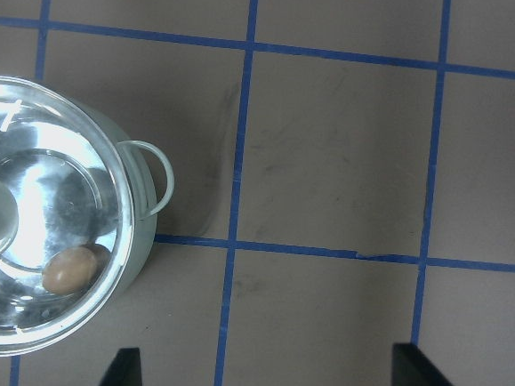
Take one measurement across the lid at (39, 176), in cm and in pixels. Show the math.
Physical size ≈ 22.4 cm
Edges: (39, 85), (39, 347)
Size in pixels = 347 − 85 = 262 px
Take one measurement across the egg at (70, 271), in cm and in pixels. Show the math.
Physical size ≈ 4.3 cm
Edges: (59, 252), (80, 288)
Size in pixels = √((80 − 59)² + (288 − 252)²) = 42 px
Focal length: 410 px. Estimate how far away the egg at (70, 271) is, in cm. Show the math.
Distance = focal length × physical size / size in pixels = 410 × 4.3 / 42 = 42.0 cm
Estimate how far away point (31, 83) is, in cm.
34.5
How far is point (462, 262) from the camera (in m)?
0.510
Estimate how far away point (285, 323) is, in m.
0.502
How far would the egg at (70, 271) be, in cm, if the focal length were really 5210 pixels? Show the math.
Distance = focal length × physical size / size in pixels = 5210 × 4.3 / 42 = 533.4 cm
